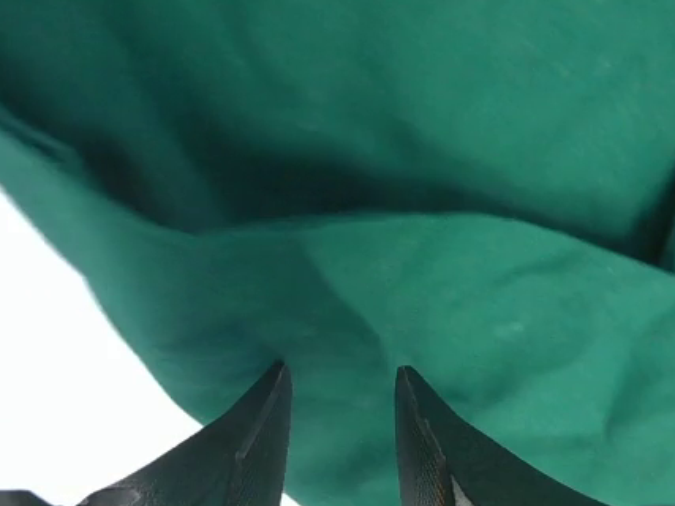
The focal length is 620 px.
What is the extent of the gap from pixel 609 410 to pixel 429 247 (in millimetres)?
80

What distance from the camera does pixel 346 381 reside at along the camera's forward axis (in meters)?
0.159

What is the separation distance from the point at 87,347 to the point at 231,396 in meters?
0.038

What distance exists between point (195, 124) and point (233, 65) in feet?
0.046

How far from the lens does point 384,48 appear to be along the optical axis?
0.406ft

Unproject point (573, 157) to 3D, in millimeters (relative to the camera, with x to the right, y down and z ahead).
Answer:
(56, -23, 147)

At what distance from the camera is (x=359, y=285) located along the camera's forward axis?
0.473ft

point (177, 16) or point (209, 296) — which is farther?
point (209, 296)

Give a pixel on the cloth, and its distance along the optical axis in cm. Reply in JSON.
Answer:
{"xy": [460, 141], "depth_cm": 13.9}

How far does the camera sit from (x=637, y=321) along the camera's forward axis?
0.165m

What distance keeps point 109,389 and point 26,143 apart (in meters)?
0.076

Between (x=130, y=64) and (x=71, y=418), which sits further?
(x=71, y=418)

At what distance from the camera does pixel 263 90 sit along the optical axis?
123mm

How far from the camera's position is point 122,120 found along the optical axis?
0.120 metres

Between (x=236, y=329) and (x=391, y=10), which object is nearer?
(x=391, y=10)

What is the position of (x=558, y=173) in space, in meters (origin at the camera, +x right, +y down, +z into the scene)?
(0.053, -0.019, 0.148)

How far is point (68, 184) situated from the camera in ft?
0.369

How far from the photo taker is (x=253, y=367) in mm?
148
